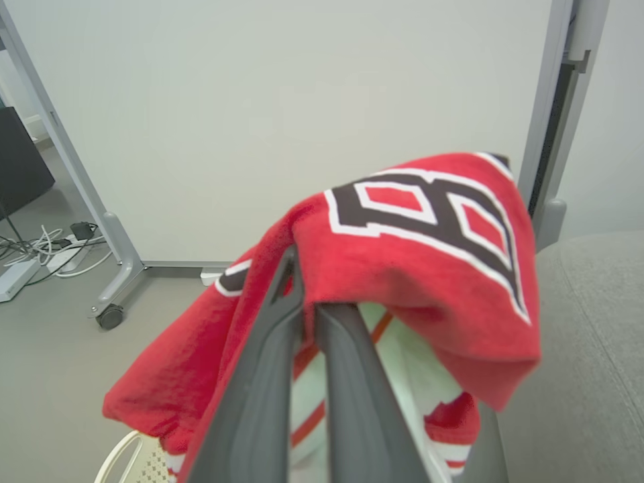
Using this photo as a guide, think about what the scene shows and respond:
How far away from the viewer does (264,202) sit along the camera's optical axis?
75.0 cm

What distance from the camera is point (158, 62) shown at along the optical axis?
601 millimetres

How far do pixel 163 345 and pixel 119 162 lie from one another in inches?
31.42

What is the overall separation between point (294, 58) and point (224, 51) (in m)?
0.129

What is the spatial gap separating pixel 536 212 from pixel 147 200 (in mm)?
887

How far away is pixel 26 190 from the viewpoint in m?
1.727

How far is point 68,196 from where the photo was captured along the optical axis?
5.602 ft

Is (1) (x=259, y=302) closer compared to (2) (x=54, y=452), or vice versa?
(1) (x=259, y=302)

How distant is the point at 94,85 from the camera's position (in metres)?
0.648

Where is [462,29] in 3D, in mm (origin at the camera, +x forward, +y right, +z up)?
(505, 220, 333)

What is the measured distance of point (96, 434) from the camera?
1.973 ft

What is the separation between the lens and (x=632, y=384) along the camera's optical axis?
0.239m

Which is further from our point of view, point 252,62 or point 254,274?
point 252,62

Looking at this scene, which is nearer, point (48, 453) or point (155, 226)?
point (48, 453)

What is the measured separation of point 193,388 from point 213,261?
0.819m

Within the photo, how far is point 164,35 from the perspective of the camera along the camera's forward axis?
57.1 centimetres

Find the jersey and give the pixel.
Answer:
(416, 249)

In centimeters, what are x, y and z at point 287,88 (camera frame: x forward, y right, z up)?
(59.6, -6.4, 28.3)
